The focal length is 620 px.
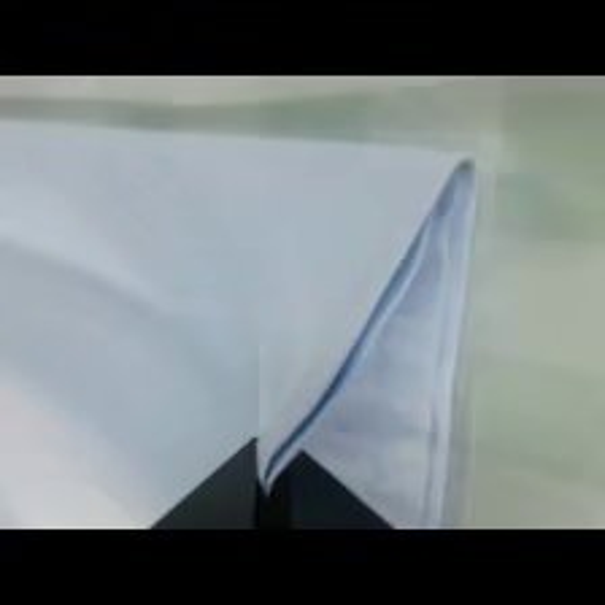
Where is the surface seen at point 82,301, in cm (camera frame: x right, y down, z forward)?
(-8.0, -1.6, 27.4)

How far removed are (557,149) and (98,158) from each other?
0.565ft

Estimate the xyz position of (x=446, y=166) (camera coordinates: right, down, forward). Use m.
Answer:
(0.056, -0.051, 0.187)

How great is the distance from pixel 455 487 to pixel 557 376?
0.062 meters

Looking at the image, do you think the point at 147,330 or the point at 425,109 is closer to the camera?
the point at 425,109

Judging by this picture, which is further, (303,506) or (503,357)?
(503,357)

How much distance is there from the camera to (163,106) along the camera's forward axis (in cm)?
24.1

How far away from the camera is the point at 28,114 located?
28.6 cm

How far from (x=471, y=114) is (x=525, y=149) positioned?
0.018 m

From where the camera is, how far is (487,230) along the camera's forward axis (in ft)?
0.618

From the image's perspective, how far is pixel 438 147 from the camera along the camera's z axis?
0.186 meters

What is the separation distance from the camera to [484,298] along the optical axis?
19.6 cm

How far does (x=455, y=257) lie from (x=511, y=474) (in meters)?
0.079

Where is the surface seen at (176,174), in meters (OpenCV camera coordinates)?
(-0.033, -0.063, 0.239)

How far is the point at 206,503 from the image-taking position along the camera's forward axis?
14.2 cm

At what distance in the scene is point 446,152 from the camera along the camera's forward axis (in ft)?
0.608

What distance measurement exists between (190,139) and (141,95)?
1.20 inches

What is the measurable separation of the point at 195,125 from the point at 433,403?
0.135m

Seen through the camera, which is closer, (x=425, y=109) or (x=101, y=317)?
(x=425, y=109)

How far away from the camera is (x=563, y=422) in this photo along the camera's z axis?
0.643ft

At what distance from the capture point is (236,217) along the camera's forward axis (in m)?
0.233
